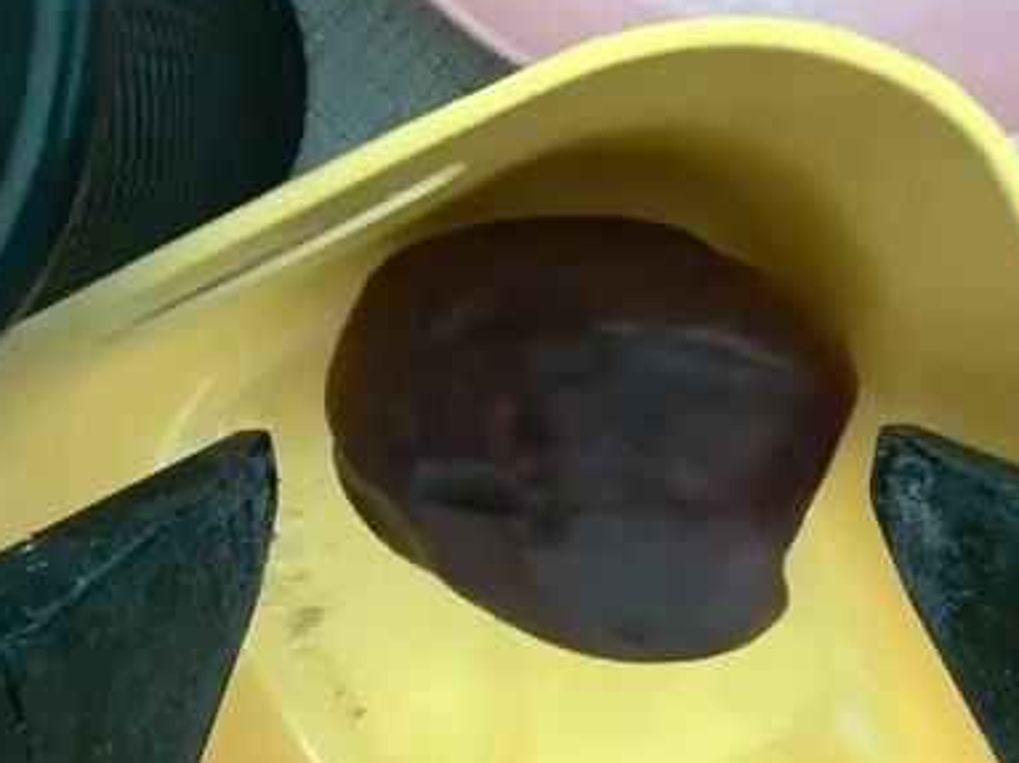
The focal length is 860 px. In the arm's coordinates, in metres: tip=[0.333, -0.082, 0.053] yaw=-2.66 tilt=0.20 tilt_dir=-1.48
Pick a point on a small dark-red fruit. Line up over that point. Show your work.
Small dark-red fruit: at (591, 432)
Spot straight below the gripper: (579, 473)
Offset right in the picture ≈ 0.001 m
Offset up in the picture ≈ 0.005 m
Picture right, in the arm's axes = (cos(yaw), sin(yaw)) = (cos(-2.66), sin(-2.66)) = (-0.886, -0.463)
Picture up, in the arm's axes = (-sin(yaw), cos(yaw)) = (0.463, -0.886)
Move = offset right × picture right + offset up × picture up = 0.001 × (-0.886, -0.463) + 0.005 × (0.463, -0.886) = (0.001, -0.005) m
Target = tip + move = (0.333, -0.082) + (0.001, -0.005) = (0.334, -0.087) m
Distance to move = √(0.001² + (-0.005)²) = 0.005 m
Already lined up (within 0.02 m)? 0.005 < 0.02, so yes
